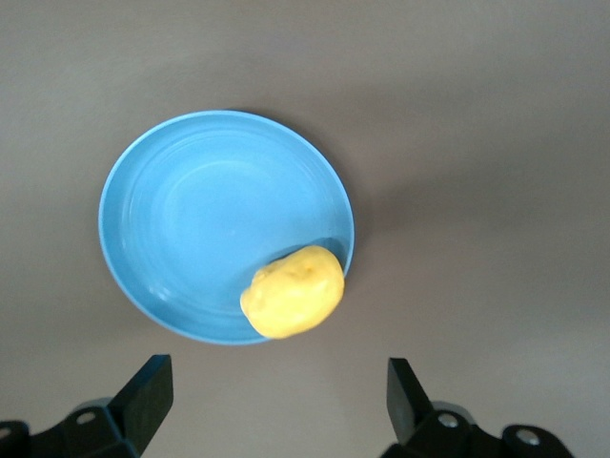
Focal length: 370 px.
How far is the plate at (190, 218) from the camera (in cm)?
30.5
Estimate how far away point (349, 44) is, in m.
0.269
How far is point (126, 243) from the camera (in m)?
0.304
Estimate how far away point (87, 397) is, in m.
0.375
